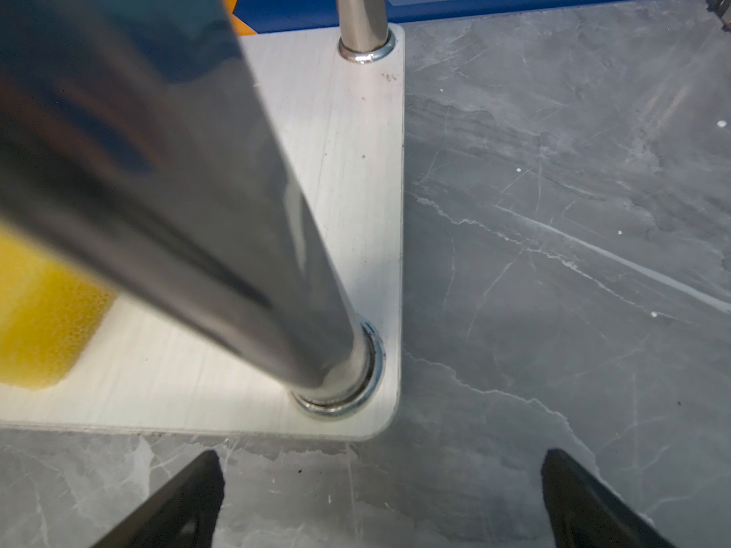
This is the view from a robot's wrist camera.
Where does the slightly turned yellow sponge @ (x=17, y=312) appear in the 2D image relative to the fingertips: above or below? above
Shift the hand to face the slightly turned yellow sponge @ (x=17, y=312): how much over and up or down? left: 100 mm / up: 39 mm
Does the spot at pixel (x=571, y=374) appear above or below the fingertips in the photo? above
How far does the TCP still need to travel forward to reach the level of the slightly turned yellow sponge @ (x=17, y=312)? ~17 mm
